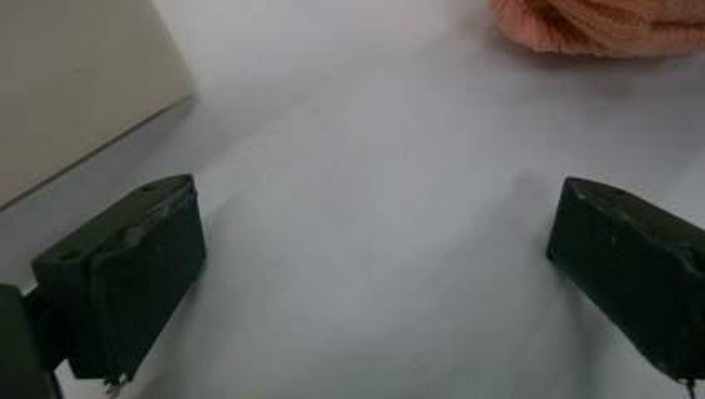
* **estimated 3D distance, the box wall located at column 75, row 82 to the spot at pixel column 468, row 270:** 4 inches.
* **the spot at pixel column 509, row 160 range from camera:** 4 inches.
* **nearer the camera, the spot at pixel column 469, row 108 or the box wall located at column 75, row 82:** The box wall located at column 75, row 82.
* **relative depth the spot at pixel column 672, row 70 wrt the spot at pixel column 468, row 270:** 1 inch.
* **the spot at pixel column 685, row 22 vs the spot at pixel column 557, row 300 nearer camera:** The spot at pixel column 557, row 300.
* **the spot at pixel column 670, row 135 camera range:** 4 inches.
